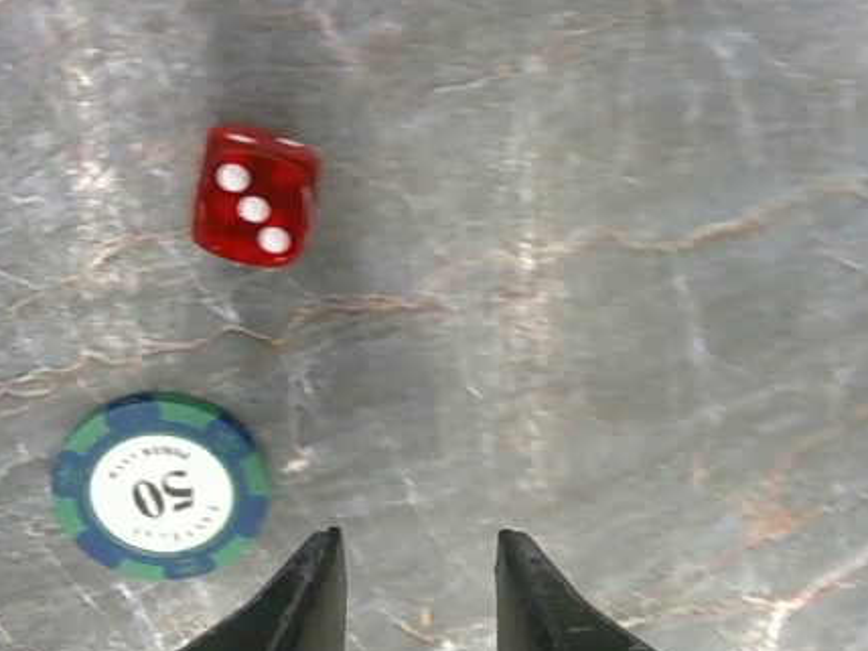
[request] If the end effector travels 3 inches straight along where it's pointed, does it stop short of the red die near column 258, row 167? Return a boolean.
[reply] False
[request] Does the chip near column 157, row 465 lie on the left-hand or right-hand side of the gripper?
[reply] Left
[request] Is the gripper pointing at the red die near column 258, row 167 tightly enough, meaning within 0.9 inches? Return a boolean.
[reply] False
